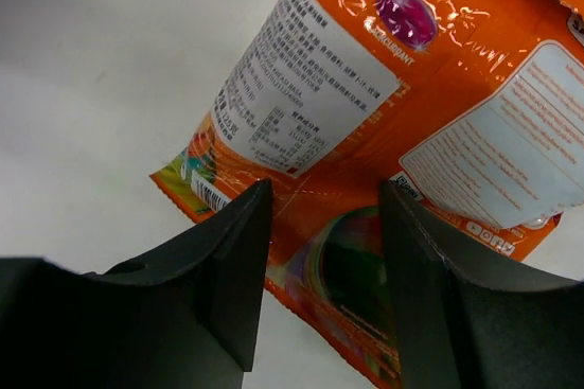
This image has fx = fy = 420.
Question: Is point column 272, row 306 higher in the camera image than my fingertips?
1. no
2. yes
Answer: 1

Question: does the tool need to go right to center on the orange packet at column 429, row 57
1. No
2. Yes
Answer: 2

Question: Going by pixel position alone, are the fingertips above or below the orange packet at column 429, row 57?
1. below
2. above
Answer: 1

